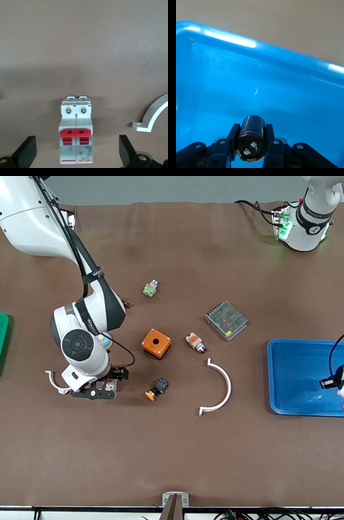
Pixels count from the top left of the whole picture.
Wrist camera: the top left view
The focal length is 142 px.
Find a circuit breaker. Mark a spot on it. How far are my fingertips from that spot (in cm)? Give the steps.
Where the fingertips would meet: pixel (77, 137), depth ~ 16.4 cm
Circuit breaker: pixel (75, 135), depth ~ 14.1 cm
Ahead = object depth - fingertip depth = 14.1 - 16.4 = -2.3 cm
Right of the fingertips ~ 0.0 cm
Down from the fingertips ~ -1.1 cm
Straight-line distance = sqrt(ahead**2 + right**2 + down**2) = sqrt((-2.3)**2 + 0.0**2 + (-1.1)**2) = 2.5 cm
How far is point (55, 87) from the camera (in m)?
0.201
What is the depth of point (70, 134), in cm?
14.1
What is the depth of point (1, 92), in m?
0.199
